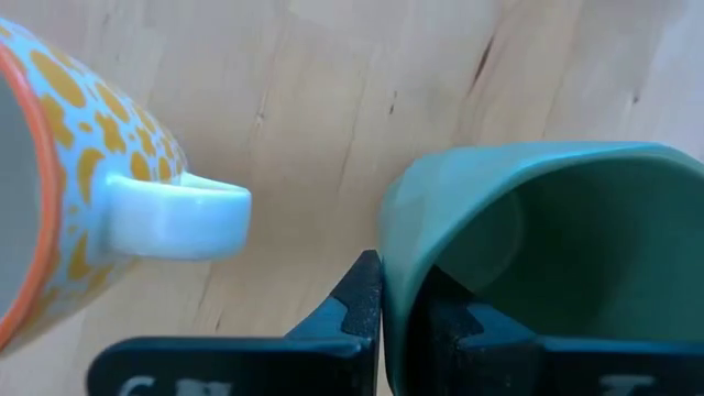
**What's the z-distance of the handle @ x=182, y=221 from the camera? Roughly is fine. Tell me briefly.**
Roughly 8 cm from the viewpoint.

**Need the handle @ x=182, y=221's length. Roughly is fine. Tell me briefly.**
Roughly 3 cm.

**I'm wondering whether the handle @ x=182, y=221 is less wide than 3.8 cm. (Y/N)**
Y

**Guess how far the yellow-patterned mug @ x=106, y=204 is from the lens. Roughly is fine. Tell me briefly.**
Somewhere near 8 cm.

